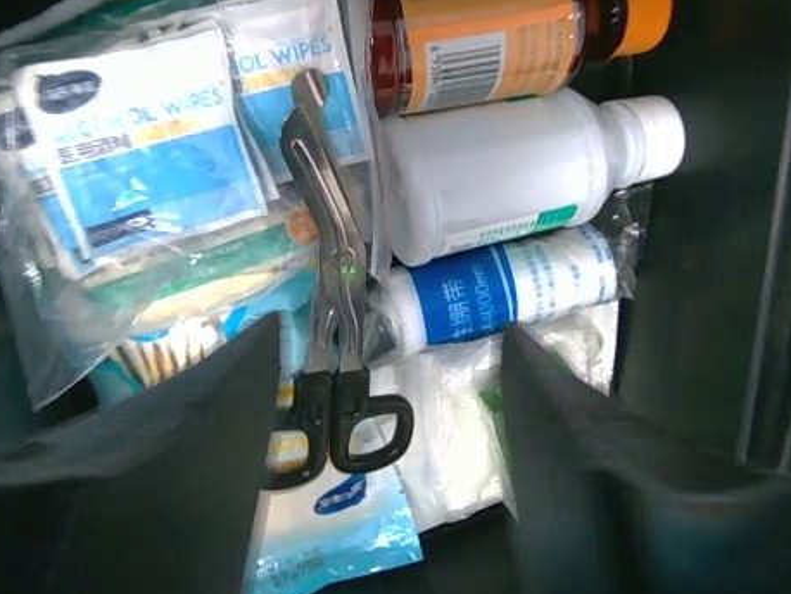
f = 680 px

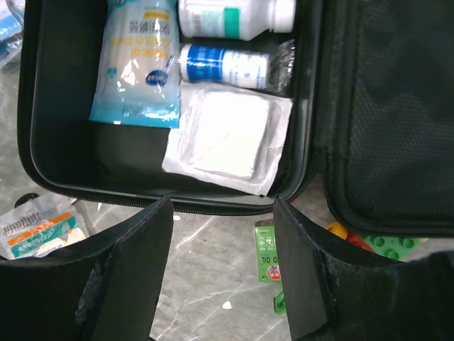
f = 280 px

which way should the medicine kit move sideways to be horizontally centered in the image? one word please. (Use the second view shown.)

Left

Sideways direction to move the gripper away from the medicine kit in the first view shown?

Right

